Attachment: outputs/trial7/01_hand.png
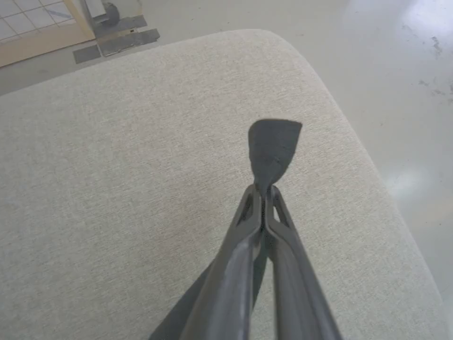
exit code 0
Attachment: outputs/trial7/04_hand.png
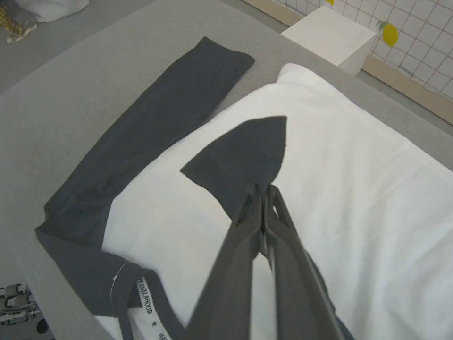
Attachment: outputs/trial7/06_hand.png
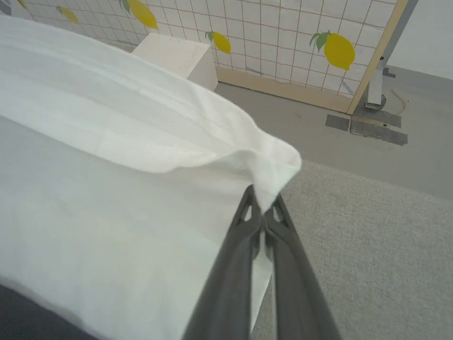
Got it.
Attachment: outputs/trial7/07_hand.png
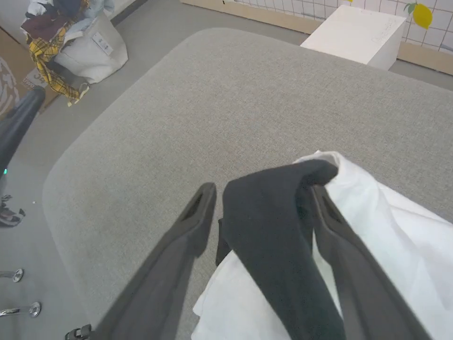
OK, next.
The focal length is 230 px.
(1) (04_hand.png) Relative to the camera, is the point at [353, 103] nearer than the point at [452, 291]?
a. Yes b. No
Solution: b
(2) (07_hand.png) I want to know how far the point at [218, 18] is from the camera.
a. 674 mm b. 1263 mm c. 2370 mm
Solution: b
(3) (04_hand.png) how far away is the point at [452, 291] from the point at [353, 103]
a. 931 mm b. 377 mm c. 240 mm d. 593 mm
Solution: c
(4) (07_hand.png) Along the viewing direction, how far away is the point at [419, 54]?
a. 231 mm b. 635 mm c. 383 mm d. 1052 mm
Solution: b
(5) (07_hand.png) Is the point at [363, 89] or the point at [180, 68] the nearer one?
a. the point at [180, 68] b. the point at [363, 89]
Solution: b
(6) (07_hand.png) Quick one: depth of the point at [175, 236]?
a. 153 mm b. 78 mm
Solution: b
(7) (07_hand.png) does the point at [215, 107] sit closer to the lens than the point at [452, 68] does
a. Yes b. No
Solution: a
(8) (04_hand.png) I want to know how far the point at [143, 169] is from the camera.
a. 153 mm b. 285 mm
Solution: b
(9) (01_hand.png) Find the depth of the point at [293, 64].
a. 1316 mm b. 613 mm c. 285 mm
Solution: c
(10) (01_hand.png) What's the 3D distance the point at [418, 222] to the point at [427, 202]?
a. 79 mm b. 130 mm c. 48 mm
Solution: c
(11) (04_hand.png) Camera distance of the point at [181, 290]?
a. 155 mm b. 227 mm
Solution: b
